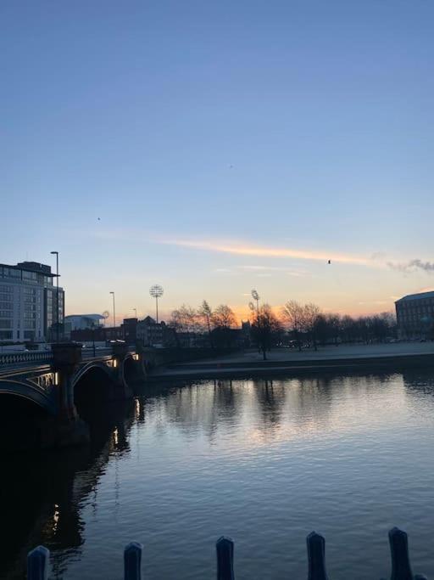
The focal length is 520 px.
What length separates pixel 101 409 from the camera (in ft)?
199

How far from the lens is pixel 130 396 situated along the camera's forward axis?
226 feet

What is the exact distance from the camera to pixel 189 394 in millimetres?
68812

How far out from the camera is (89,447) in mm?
36812

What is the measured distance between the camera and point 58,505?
23.7 meters

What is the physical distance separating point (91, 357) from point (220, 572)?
4530 centimetres

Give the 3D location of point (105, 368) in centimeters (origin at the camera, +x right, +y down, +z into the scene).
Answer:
(-1292, 914, 5972)

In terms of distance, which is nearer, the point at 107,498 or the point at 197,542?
the point at 197,542

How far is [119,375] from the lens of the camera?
68812 millimetres

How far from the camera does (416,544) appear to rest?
16391 millimetres

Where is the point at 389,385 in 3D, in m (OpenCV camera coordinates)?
(20.84, 11.57, 62.25)

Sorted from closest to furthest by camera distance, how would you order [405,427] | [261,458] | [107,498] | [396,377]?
[107,498]
[261,458]
[405,427]
[396,377]

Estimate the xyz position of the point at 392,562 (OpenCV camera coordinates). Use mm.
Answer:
(3534, 5466, 10352)

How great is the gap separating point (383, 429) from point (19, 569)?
25.8 metres

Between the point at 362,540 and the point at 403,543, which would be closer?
the point at 403,543

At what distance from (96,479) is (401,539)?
21.2m

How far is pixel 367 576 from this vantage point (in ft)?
47.3

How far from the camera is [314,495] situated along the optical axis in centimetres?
2173

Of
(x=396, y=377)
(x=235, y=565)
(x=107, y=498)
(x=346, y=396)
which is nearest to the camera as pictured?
(x=235, y=565)

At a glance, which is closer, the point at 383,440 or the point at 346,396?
the point at 383,440

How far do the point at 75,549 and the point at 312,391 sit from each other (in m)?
46.9

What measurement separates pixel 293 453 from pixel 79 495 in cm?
1214

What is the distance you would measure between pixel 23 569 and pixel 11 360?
53.7ft
